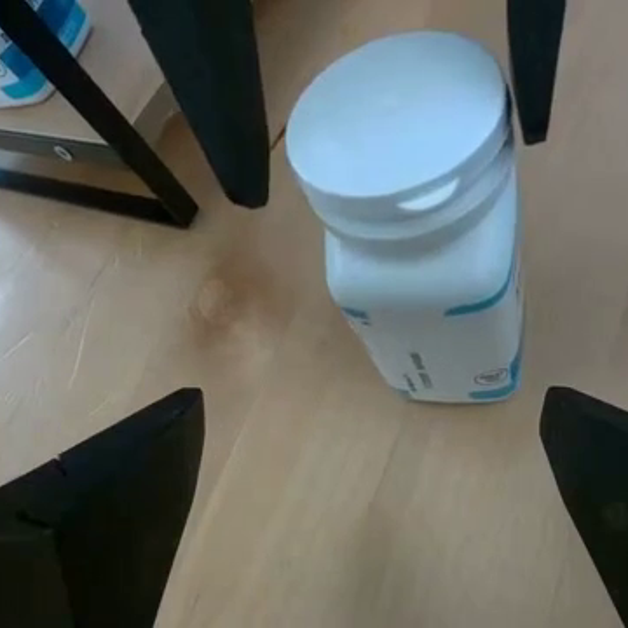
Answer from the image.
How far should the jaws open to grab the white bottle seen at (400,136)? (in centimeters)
Best guess: 3.5 centimeters.

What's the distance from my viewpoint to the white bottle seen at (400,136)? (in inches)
It's 3.7 inches away.

